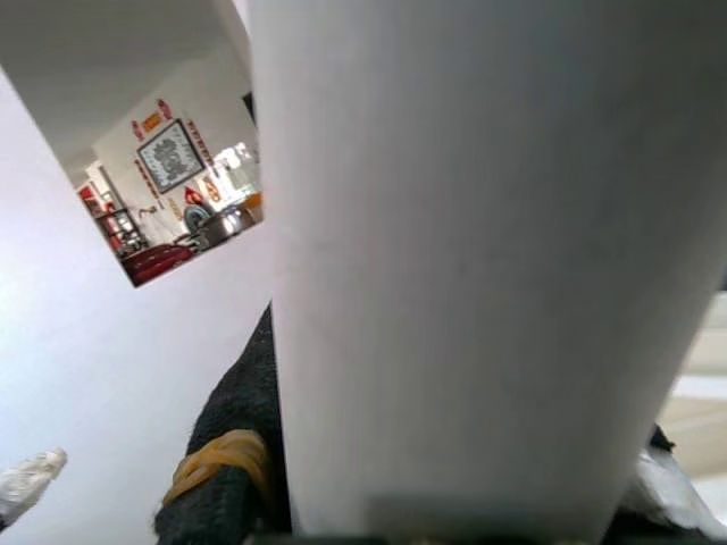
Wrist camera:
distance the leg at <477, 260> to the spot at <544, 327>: 0.011m
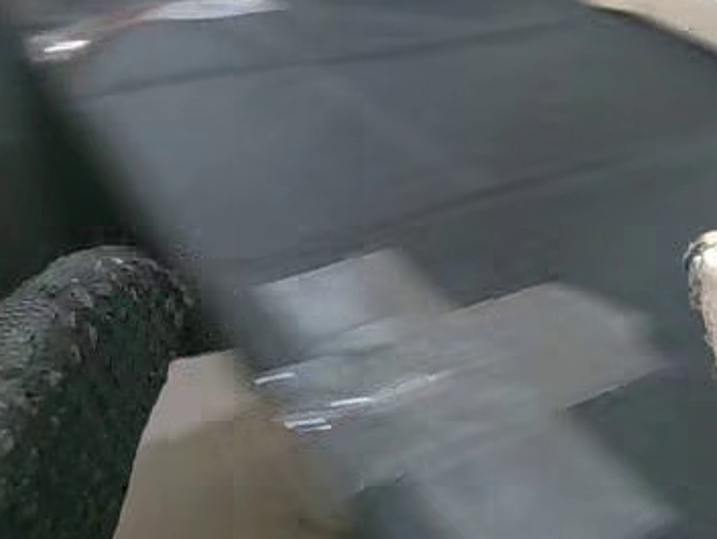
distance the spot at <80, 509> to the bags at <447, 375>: 0.207m
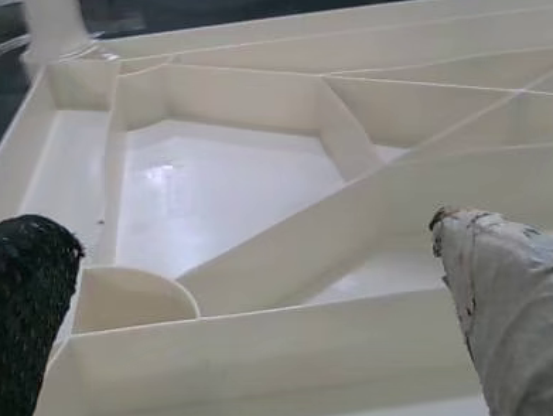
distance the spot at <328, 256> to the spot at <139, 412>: 0.078m
